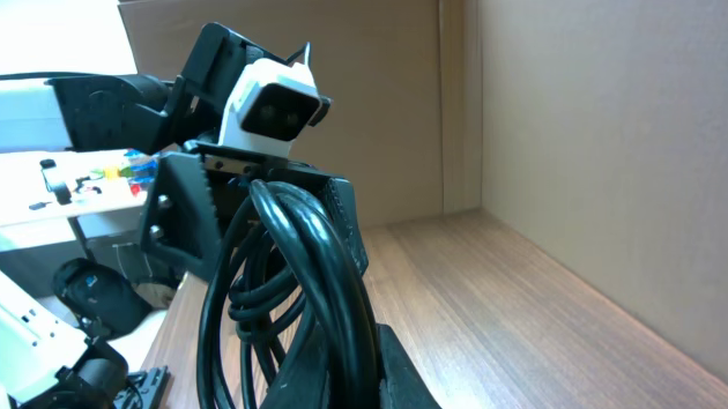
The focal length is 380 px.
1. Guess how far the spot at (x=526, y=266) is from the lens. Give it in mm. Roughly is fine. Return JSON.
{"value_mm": 759}
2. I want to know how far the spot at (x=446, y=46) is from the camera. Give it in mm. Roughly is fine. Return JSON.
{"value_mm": 898}
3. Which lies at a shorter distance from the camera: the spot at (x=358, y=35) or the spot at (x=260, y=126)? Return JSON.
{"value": "spot at (x=260, y=126)"}
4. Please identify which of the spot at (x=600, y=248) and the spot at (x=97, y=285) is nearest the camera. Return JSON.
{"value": "spot at (x=600, y=248)"}
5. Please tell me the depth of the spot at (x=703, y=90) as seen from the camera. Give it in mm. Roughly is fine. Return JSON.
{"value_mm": 439}
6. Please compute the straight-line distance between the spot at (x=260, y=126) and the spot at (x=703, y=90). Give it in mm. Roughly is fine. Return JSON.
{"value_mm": 509}
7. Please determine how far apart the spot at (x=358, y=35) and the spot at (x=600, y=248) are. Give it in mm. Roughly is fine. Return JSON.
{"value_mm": 662}
